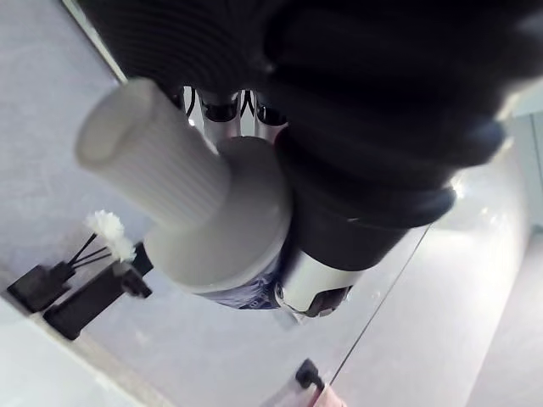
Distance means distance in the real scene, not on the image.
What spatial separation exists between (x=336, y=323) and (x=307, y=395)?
175mm

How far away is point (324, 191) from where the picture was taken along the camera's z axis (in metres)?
0.062

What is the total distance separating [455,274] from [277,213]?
3.807 ft

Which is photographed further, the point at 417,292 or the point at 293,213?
the point at 417,292

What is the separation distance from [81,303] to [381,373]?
0.773 m

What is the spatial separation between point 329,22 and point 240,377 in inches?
23.67

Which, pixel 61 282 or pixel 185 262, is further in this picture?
pixel 61 282

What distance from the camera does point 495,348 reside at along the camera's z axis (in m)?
0.991

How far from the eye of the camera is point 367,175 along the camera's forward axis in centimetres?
5.8

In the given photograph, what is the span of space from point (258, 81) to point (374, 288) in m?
0.805

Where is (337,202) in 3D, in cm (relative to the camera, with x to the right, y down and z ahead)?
(1.4, -0.3, 6.2)

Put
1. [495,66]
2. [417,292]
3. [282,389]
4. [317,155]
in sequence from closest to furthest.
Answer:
[495,66]
[317,155]
[282,389]
[417,292]

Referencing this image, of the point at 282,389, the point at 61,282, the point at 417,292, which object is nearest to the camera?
the point at 61,282

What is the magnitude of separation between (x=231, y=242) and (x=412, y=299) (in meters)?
0.937

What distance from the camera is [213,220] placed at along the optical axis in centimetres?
6.9

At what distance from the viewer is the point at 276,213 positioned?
0.235 feet

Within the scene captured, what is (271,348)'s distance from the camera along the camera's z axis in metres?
0.558

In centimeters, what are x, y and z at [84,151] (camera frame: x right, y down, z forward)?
(-3.9, -1.2, 5.2)

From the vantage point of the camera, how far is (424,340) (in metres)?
0.854

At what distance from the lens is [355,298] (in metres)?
0.714

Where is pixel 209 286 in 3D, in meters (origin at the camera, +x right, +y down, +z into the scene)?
(-0.020, 0.022, 0.076)

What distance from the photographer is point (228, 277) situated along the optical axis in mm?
74

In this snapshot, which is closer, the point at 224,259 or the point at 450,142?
the point at 450,142
